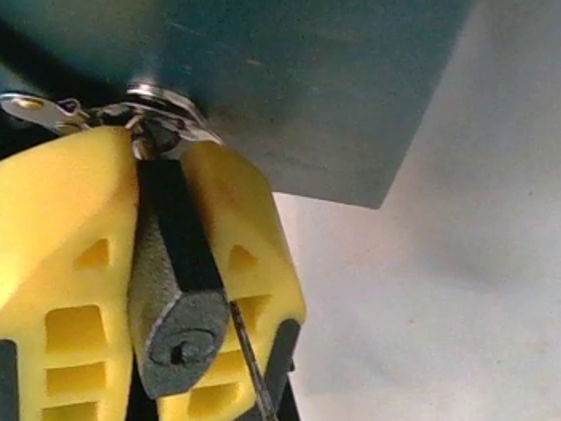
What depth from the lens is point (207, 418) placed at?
0.404 feet

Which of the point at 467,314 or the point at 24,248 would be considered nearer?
the point at 24,248

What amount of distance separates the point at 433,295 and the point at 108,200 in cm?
14.8

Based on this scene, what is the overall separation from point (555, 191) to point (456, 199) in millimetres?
45

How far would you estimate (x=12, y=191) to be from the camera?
0.10m

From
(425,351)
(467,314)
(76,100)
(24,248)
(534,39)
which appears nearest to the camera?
(24,248)

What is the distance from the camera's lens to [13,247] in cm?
9.5

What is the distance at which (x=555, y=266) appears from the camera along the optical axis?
6.17 inches

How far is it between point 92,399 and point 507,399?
12.0 cm

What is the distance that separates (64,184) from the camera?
0.10 metres

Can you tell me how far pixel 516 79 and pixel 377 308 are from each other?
118 millimetres

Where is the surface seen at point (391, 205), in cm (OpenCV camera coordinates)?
(4.3, -0.2, 24.2)

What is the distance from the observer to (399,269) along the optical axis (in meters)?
0.24

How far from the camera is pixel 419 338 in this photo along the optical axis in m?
0.22

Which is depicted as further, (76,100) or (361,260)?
(361,260)

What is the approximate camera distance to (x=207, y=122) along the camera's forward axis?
121 mm

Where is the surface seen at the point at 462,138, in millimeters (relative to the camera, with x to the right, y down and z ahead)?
(56, -22, 195)
